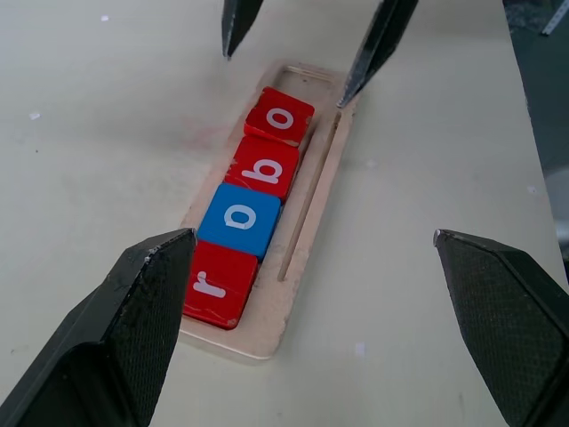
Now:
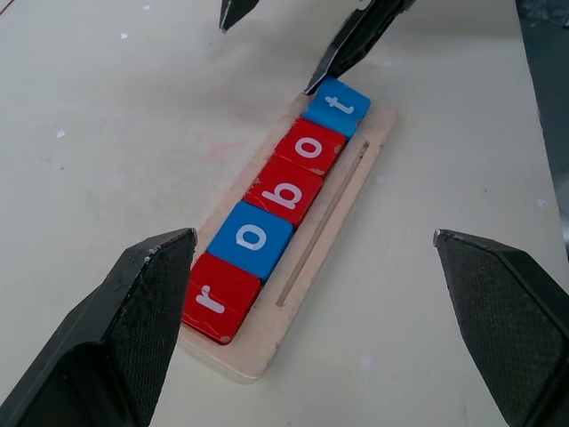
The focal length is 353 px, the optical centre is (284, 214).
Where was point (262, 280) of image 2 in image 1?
[259, 258]
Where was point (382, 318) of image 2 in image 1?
[385, 291]
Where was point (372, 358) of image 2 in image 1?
[377, 331]
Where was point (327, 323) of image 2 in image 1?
[329, 298]
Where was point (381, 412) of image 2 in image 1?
[389, 385]
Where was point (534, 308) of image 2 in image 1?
on the gripper
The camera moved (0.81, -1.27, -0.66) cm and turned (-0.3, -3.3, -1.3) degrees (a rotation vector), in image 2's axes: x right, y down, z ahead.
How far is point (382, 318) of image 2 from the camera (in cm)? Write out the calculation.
Match in image 1: (385, 291)
Lens distortion: small
With the camera's turn undone = (385, 291) rotated by (0.3, 3.3, 1.3) degrees = (405, 293)
Disparity in y = 293 - 318 = -25 px
Pixels from centre = 293 - 214 = 79 px
Depth = (focal length * move down - pixels from centre * move ahead) / disparity = (353 * (-1.27) - 79 * (-0.66)) / (-25) = (-448.31 - (-52.14)) / (-25) = -396.17 / (-25) = 15.8 cm
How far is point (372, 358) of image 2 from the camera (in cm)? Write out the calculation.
Match in image 1: (377, 331)
Lens distortion: small
With the camera's turn undone = (377, 331) rotated by (0.3, 3.3, 1.3) degrees = (396, 333)
Disparity in y = 333 - 358 = -25 px
Pixels from centre = 333 - 214 = 119 px
Depth = (focal length * move down - pixels from centre * move ahead) / disparity = (353 * (-1.27) - 119 * (-0.66)) / (-25) = (-448.31 - (-78.54)) / (-25) = -369.77 / (-25) = 14.8 cm
